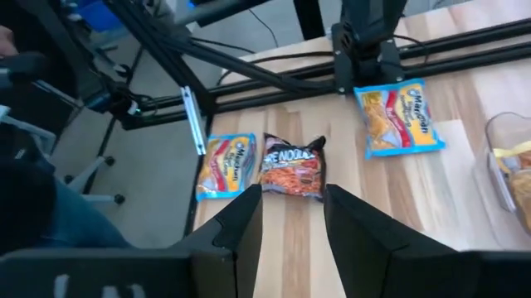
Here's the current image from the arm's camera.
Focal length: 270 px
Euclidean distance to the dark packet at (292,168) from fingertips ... 34.9 centimetres
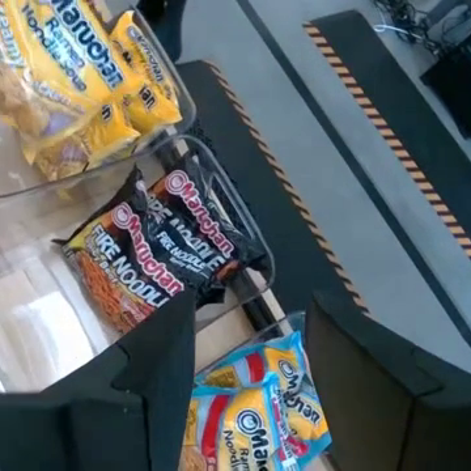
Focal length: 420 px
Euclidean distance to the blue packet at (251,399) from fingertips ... 26.8 centimetres
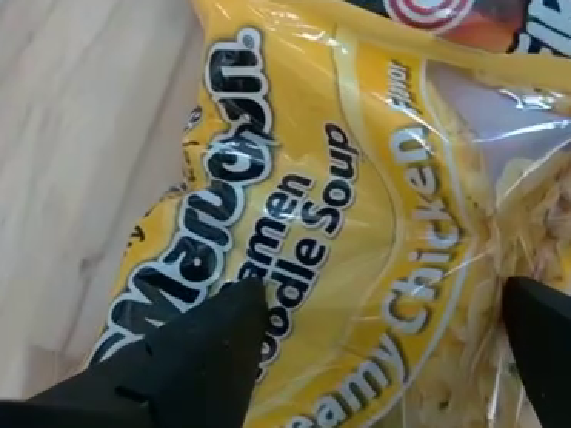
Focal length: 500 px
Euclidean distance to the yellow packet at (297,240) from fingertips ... 2.7 centimetres
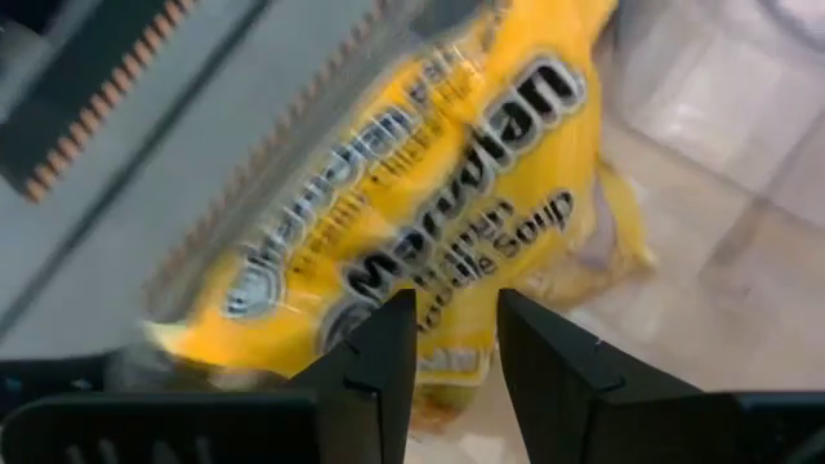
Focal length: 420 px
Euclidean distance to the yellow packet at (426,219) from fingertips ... 2.4 centimetres
